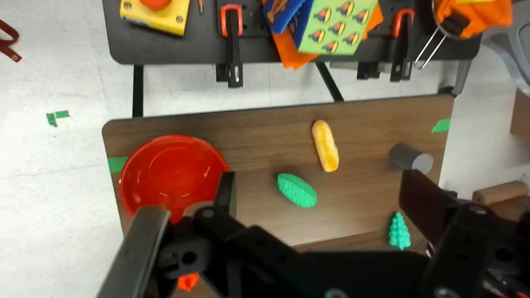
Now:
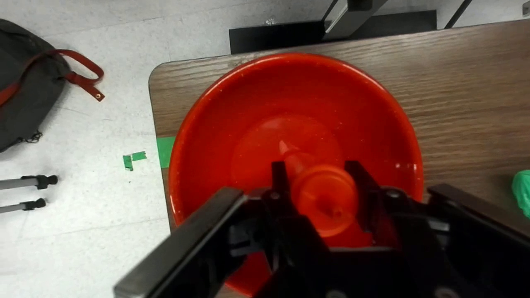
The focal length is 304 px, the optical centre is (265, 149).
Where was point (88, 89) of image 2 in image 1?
[4, 50]
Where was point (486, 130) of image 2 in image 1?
[272, 156]
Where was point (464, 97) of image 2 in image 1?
[263, 142]
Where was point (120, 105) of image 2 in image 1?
[39, 67]
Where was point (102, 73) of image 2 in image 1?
[17, 34]
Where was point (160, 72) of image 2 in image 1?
[109, 127]
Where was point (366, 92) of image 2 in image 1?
[208, 152]
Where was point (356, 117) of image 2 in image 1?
[208, 157]
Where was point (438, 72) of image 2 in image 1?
[251, 131]
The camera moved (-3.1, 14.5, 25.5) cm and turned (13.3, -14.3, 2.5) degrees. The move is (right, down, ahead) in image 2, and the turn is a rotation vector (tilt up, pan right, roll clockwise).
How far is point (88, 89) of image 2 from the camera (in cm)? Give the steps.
Same point in image 1: (4, 50)
Lens distortion: small
Corrected for the turn = (4, 50) rotated by (-13.3, 14.3, -2.5) degrees = (119, 141)
Parallax in y = 141 - 89 = 52 px
Pixels from centre = 141 - 149 = -8 px
Depth = (focal length * move down - pixels from centre * move ahead) / parallax = (304 * 14.5 - (-8) * 25.5) / 52 = (4408 - (-204)) / 52 = 4612 / 52 = 88.7 cm
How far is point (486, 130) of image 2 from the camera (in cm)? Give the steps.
Same point in image 1: (272, 156)
Lens distortion: small
Corrected for the turn = (272, 156) rotated by (-13.3, 14.3, -2.5) degrees = (354, 228)
Parallax in x = 354 - 486 = -132 px
Pixels from centre = 354 - 265 = 89 px
Depth = (focal length * move right - pixels from centre * move ahead) / parallax = (304 * (-3.1) - 89 * 25.5) / (-132) = (-942.4 - 2269.5) / (-132) = -3211.9 / (-132) = 24.3 cm
